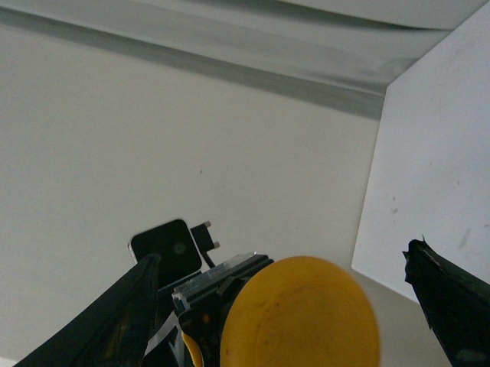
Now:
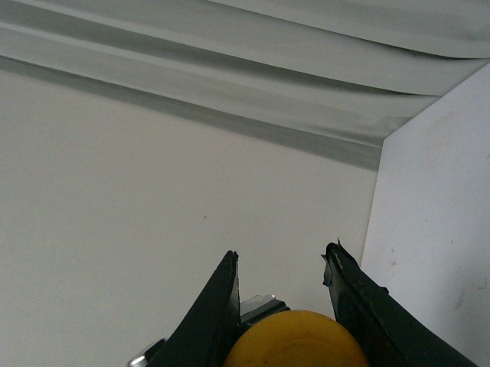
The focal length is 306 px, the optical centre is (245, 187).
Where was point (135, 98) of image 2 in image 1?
[121, 46]
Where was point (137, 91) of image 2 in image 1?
[123, 38]
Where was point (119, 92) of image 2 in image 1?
[103, 39]
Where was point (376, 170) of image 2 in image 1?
[378, 119]
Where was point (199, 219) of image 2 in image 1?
[195, 174]
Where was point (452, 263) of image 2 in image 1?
[458, 204]
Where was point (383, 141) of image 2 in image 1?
[387, 88]
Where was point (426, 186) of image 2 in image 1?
[432, 129]
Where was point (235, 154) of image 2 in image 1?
[230, 104]
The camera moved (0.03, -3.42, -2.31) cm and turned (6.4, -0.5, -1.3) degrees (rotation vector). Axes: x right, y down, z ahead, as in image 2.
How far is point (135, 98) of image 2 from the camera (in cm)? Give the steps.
In image 1: (121, 46)
Lens distortion: small
Corrected for the turn = (121, 46) rotated by (-6.4, 0.5, 1.3) degrees = (132, 83)
Parallax in y = 83 - 98 = -15 px
Pixels from centre = 83 - 187 = -104 px
Depth = (focal length × move down - pixels from centre × move ahead) / parallax = (306 × (-3.42) - (-104) × (-2.31)) / (-15) = (-1046.52 - 240.24) / (-15) = -1286.76 / (-15) = 85.8 cm
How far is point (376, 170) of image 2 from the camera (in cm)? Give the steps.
In image 1: (378, 119)
Lens distortion: small
Corrected for the turn = (378, 119) rotated by (-6.4, 0.5, 1.3) degrees = (380, 157)
Parallax in y = 157 - 170 = -13 px
Pixels from centre = 157 - 187 = -30 px
Depth = (focal length × move down - pixels from centre × move ahead) / parallax = (306 × (-3.42) - (-30) × (-2.31)) / (-13) = (-1046.52 - 69.3) / (-13) = -1115.82 / (-13) = 85.8 cm
